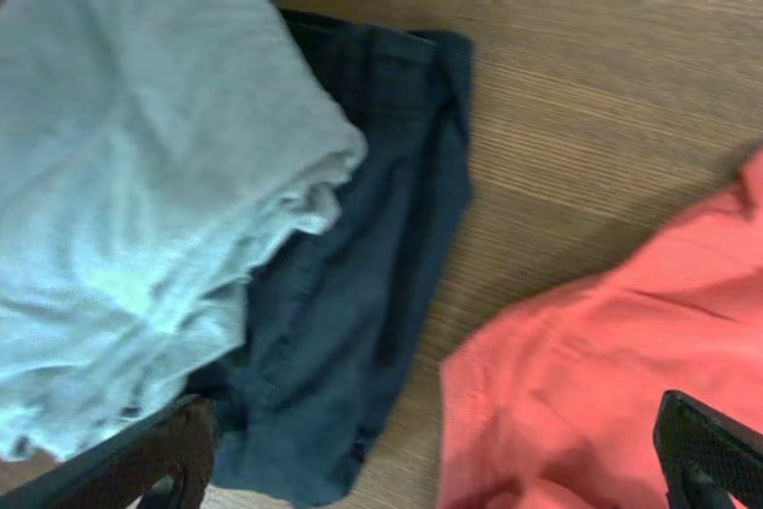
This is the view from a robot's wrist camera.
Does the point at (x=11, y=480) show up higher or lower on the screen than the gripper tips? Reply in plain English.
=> The point at (x=11, y=480) is lower in the picture.
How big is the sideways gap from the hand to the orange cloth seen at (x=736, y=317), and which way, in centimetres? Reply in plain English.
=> In the left-right direction, the orange cloth seen at (x=736, y=317) is displaced from the claw by 14.1cm right.
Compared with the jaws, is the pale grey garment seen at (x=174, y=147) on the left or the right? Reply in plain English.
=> With respect to the fingers, the pale grey garment seen at (x=174, y=147) is located on the left.
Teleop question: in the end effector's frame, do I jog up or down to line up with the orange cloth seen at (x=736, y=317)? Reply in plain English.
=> In gripper coordinates, the vertical direction toward the orange cloth seen at (x=736, y=317) is down.
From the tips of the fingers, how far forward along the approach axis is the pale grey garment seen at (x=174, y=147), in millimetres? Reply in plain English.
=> The forward distance from the fingertips along the gripper's axis to the pale grey garment seen at (x=174, y=147) is 106mm.
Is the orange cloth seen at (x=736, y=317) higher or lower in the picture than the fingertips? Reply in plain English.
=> The orange cloth seen at (x=736, y=317) is higher in the picture.
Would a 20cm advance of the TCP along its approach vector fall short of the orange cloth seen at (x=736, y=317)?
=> no
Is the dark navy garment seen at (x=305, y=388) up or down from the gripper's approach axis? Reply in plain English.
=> In the gripper's own frame, the vertical direction toward the dark navy garment seen at (x=305, y=388) is down.
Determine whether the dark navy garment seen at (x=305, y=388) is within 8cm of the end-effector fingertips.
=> no
